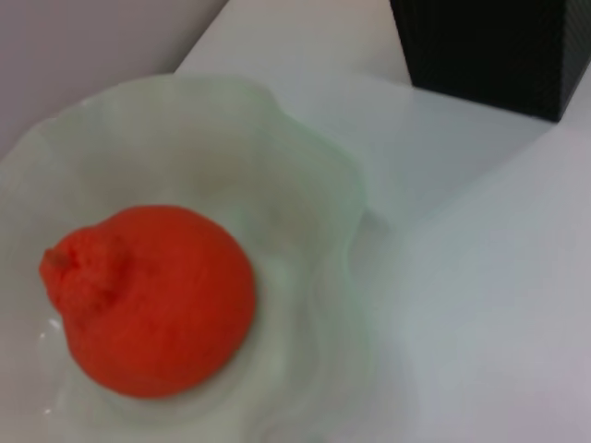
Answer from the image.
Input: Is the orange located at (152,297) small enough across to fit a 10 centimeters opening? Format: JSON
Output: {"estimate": true}
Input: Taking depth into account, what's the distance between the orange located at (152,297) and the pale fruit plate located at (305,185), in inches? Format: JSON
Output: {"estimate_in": 3.1}
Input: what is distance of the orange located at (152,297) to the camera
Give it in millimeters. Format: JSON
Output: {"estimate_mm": 213}
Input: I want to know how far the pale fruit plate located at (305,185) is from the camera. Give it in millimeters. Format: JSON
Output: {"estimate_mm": 240}
